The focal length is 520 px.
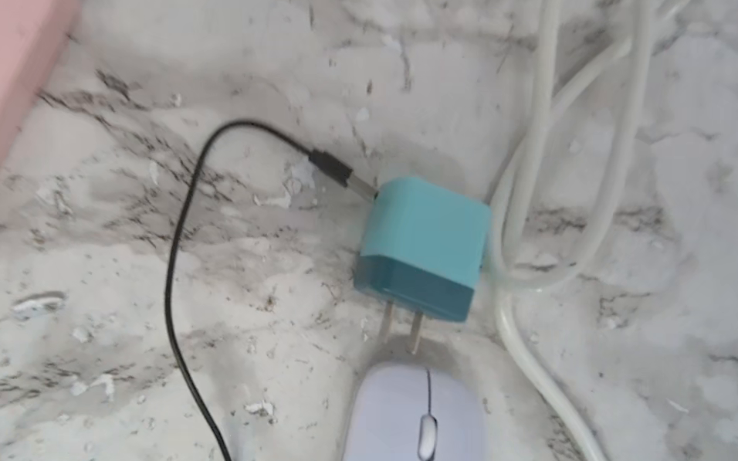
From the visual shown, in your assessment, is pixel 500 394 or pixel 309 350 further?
pixel 500 394

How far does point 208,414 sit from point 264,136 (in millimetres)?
104

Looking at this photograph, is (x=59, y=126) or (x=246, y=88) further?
(x=246, y=88)

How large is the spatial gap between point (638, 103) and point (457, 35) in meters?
0.090

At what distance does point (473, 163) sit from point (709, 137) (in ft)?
0.409

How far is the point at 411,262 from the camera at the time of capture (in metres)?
0.199

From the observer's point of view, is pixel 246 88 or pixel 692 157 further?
pixel 692 157

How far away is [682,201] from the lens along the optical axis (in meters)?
0.283

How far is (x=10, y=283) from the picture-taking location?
0.164 m

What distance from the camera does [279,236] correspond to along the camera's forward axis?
20.6cm

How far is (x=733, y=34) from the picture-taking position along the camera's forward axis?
0.301 m

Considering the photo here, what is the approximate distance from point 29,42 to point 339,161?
4.77 inches

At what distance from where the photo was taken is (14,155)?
0.167m

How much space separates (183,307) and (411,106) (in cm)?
12.4

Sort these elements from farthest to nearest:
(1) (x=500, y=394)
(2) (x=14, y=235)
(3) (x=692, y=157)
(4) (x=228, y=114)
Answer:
(3) (x=692, y=157) > (1) (x=500, y=394) > (4) (x=228, y=114) > (2) (x=14, y=235)

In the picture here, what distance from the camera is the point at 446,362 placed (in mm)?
233

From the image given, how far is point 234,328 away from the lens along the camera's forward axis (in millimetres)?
196

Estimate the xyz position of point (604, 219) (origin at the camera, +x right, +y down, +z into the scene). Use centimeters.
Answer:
(9.8, -0.5, 25.9)

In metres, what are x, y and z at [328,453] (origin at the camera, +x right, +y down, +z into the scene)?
(-0.018, 0.083, 0.210)

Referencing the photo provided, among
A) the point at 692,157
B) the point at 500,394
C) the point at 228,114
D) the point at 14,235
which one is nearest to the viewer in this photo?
the point at 14,235

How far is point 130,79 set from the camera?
18.4cm

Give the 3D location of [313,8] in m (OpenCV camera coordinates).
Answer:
(-0.024, -0.087, 0.216)

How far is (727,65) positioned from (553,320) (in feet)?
0.494
